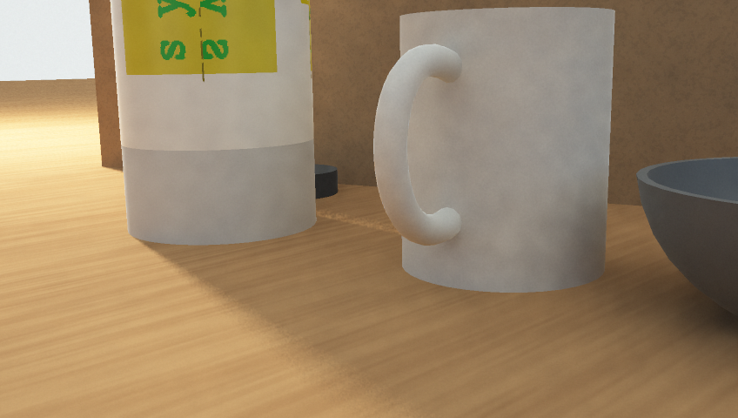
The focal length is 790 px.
**Question:** Of the spot at (538,248) and the spot at (465,4), which sits deeper in the scene? Reply in plain English.
**Answer:** Comparing the spot at (538,248) with the spot at (465,4), the object at greater depth is the spot at (465,4).

**Question:** quick check: the mug at (499,146) or the spot at (318,11) closer to cam? Reply in plain English.
**Answer:** Of the mug at (499,146) and the spot at (318,11), the shallower in depth is the mug at (499,146).

**Question:** Which is farther away in this picture, the spot at (190,349) or the spot at (491,148)? Reply in plain English.
**Answer:** Of the spot at (190,349) and the spot at (491,148), the one farther from the camera is the spot at (491,148).

**Question:** how far away is the spot at (424,70) from the camera in this shot
Reply in plain English.
**Answer:** Measured from the camera, the spot at (424,70) is 9.1in away.

**Question:** how far the spot at (712,273) from the mug at (499,146)
Reply in plain English.
**Answer:** The distance from the spot at (712,273) to the mug at (499,146) is 3.0in.

**Question:** Give me the depth of the spot at (712,273). Reply in plain English.
**Answer:** The distance from the camera to the spot at (712,273) is 8.0in.

